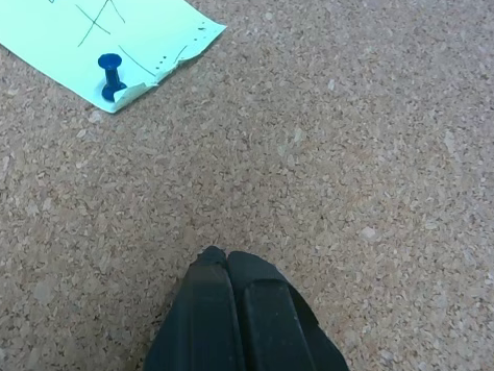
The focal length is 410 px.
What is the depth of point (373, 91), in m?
0.136
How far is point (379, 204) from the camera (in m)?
0.118
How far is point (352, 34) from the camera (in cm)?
14.6
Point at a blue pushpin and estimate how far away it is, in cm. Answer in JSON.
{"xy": [110, 60], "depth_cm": 11.6}
